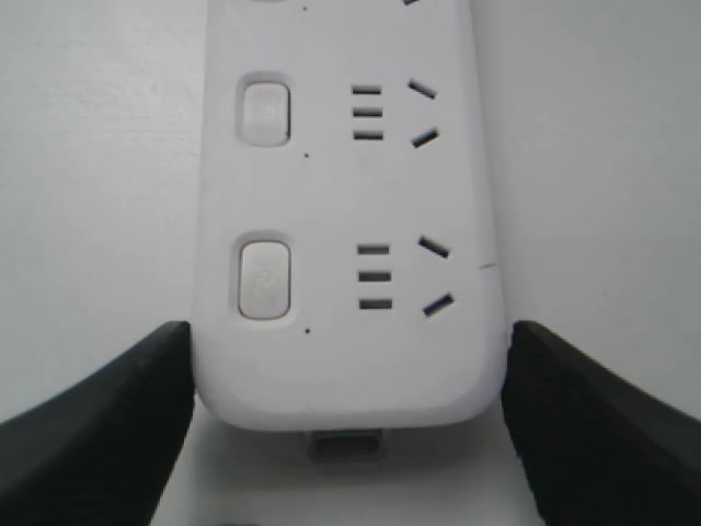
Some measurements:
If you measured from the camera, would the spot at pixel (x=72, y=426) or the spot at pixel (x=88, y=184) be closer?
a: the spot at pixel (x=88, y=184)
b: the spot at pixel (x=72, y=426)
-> b
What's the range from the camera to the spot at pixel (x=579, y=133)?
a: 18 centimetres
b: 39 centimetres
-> a
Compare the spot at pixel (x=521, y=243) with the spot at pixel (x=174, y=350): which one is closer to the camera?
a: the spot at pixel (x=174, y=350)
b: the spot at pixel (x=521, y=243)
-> a
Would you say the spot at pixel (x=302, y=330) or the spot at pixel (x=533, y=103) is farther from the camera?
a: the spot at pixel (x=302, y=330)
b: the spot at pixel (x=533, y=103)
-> b
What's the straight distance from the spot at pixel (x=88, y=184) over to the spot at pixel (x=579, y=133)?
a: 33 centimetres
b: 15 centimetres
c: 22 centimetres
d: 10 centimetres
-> b
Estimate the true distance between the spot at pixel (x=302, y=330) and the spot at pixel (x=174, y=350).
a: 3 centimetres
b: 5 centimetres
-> a
